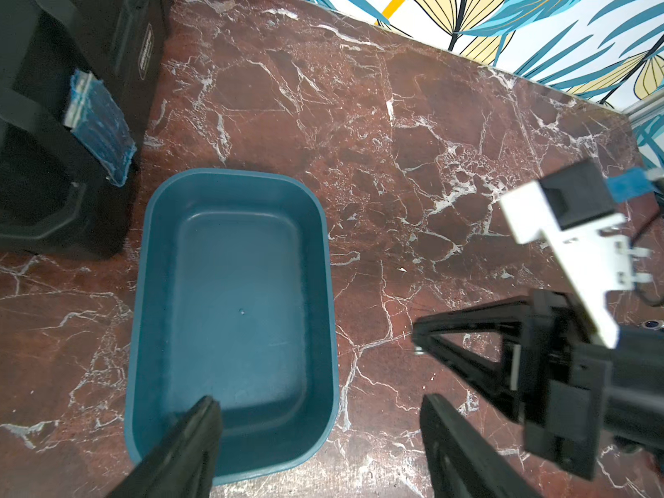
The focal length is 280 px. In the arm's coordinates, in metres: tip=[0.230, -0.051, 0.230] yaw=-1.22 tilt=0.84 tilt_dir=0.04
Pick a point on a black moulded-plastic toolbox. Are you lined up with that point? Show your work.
Black moulded-plastic toolbox: pixel (18, 191)
Spot straight below the gripper: (253, 367)
Gap right in the image ≈ -0.147 m
Gap up in the image ≈ 0.095 m
Image right, in the arm's axes = (cos(yaw), sin(yaw)) = (cos(-1.22), sin(-1.22)) = (0.344, -0.939)
Image up, in the arm's axes = (-sin(yaw), cos(yaw)) = (0.939, 0.344)
Move = gap right × image right + gap up × image up = -0.147 × (0.344, -0.939) + 0.095 × (0.939, 0.344) = (0.039, 0.171) m
Target = tip + move = (0.230, -0.051) + (0.039, 0.171) = (0.269, 0.120) m
Distance to move = √(0.039² + 0.171²) = 0.175 m
Lined up (within 0.02 m)? 0.175 ≥ 0.02, so no
